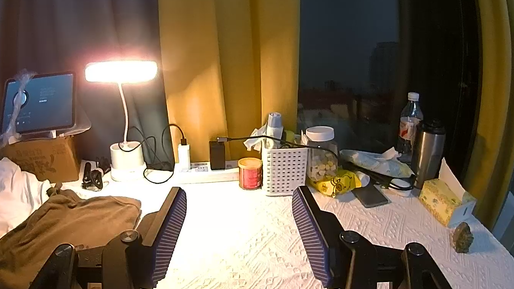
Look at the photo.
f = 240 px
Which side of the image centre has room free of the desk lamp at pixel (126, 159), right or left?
right

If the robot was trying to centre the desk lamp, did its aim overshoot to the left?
no

